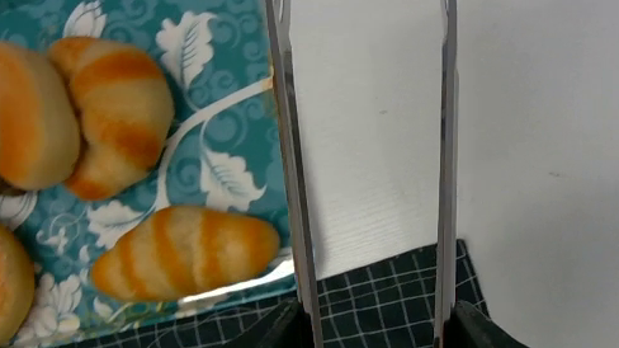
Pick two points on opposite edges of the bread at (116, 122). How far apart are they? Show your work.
Physical span ≈ 9.5 cm
Opposite edges: (105, 41), (125, 187)
Apparent span = √((125 − 105)² + (187 − 41)²) = 147 px
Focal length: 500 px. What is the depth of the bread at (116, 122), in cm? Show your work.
Depth = focal length × physical span ÷ apparent span = 500 × 9.5 ÷ 147 = 32.3 cm
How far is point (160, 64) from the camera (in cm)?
35.8
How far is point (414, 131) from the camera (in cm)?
33.7
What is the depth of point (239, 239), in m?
0.32
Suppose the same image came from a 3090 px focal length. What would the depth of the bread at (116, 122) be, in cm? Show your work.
Depth = focal length × physical span ÷ apparent span = 3090 × 9.5 ÷ 147 = 199.7 cm
